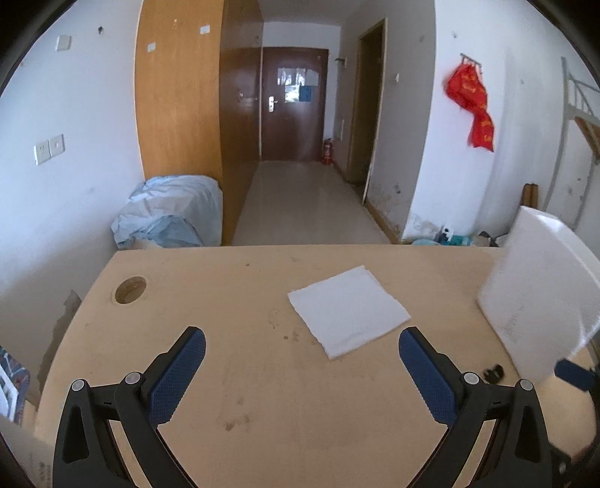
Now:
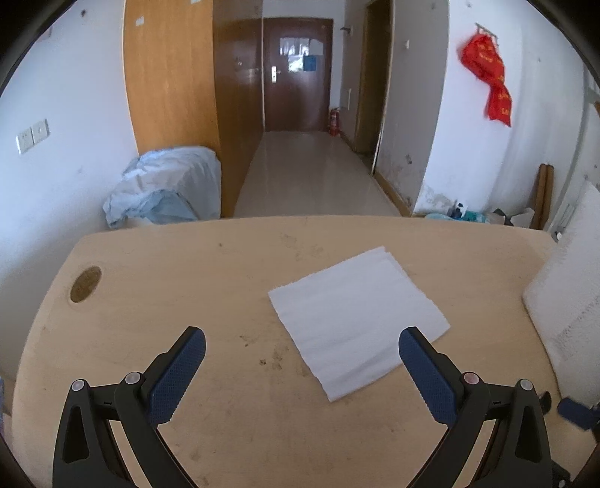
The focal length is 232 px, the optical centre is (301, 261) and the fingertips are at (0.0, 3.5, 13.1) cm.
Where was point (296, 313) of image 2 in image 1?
[307, 307]
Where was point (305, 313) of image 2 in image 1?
[312, 306]
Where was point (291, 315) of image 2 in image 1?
[304, 309]
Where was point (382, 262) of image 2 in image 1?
[363, 276]
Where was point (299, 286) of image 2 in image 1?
[308, 290]
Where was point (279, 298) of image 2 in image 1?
[295, 297]
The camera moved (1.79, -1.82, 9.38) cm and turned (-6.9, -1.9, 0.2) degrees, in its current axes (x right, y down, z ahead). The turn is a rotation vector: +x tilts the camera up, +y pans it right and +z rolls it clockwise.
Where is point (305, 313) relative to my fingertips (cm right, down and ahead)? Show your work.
Same point in image 1: (312, 306)
Lens distortion: small
Without the rotation = (312, 306) rotated by (6.9, 1.9, -0.2) degrees = (320, 278)
Parallax in y = 278 - 313 = -35 px
Pixels from centre = 278 - 261 = 17 px
Depth = (focal length × move down - pixels from centre × move ahead) / parallax = (232 × (-1.82) - 17 × 9.38) / (-35) = (-422.24 - 159.46) / (-35) = -581.7 / (-35) = 16.6 cm
Right of the camera = (x - centre x) × depth / focal length = (305 - 301) × 16.6 / 232 = 0.3 cm
Down from the camera = (y - centre y) × depth / focal length = (313 - 261) × 16.6 / 232 = 3.7 cm
From the fingertips = (right, down, depth) - fingertips = (0.3, 3.7, 16.6) - (0.0, 3.5, 13.1) = (0.3, 0.2, 3.5) cm
Between the fingers? no
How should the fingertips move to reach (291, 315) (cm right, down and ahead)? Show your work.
Same point in image 1: (304, 309)
Lens distortion: small
Without the rotation = (304, 309) rotated by (6.9, 1.9, -0.2) degrees = (312, 280)
Parallax in y = 280 - 315 = -35 px
Pixels from centre = 280 - 261 = 19 px
Depth = (focal length × move down - pixels from centre × move ahead) / parallax = (232 × (-1.82) - 19 × 9.38) / (-35) = (-422.24 - 178.22) / (-35) = -600.46 / (-35) = 17.2 cm
Right of the camera = (x - centre x) × depth / focal length = (291 - 301) × 17.2 / 232 = -0.7 cm
Down from the camera = (y - centre y) × depth / focal length = (315 - 261) × 17.2 / 232 = 4.0 cm
From the fingertips = (right, down, depth) - fingertips = (-0.7, 4.0, 17.2) - (0.0, 3.5, 13.1) = (-0.7, 0.5, 4.1) cm
Between the fingers? no
